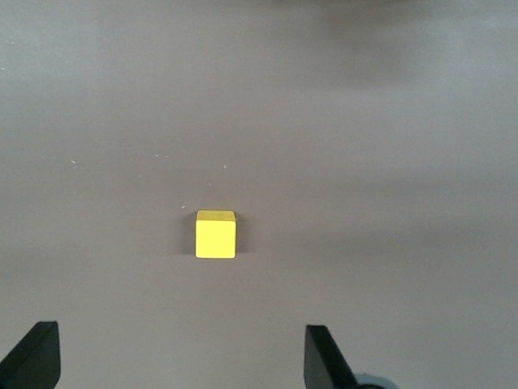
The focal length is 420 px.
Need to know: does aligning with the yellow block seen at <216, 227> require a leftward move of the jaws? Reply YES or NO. NO.
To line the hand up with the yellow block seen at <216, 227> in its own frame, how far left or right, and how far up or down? Right: 0.7 inches, down: 1.4 inches.
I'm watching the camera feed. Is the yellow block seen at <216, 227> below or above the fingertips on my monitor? Above.
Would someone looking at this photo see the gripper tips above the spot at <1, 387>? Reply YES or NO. YES.
